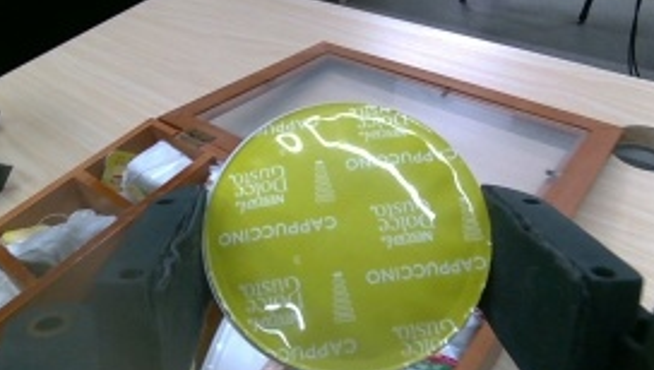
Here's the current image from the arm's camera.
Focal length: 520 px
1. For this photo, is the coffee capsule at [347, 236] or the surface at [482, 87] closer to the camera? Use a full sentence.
Weighing the coffee capsule at [347, 236] against the surface at [482, 87] for camera distance, the nearer is the coffee capsule at [347, 236].
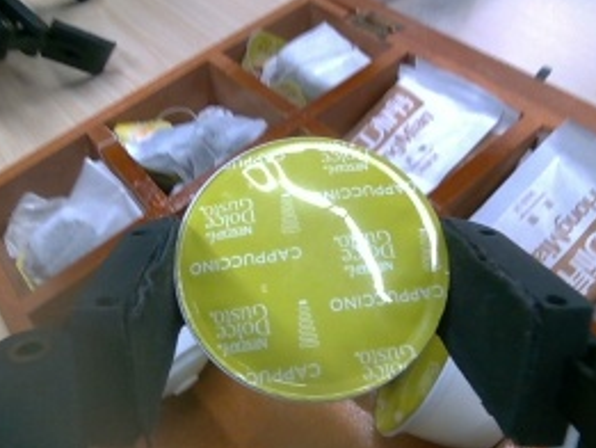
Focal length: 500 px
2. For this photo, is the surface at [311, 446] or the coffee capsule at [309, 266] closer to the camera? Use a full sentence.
Weighing the surface at [311, 446] against the coffee capsule at [309, 266] for camera distance, the nearer is the coffee capsule at [309, 266].
